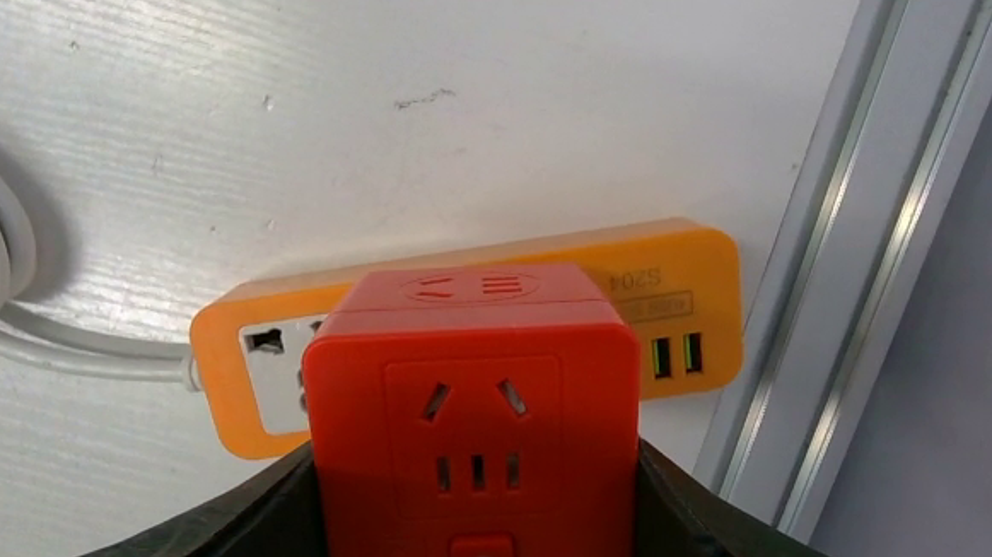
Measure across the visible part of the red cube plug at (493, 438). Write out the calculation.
Physical size: about 5.8 cm
Edges: (314, 449), (636, 431)
Size in pixels = sqrt((636 - 314)^2 + (449 - 431)^2) = 323 px
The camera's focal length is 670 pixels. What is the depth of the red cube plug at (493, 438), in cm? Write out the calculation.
Distance = focal length * physical size / size in pixels = 670 * 5.8 / 323 = 12.0 cm
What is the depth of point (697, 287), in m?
0.189
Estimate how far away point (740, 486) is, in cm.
26.6
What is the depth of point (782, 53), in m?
0.204
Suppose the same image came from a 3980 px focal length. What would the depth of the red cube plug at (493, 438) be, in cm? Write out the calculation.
Distance = focal length * physical size / size in pixels = 3980 * 5.8 / 323 = 71.5 cm
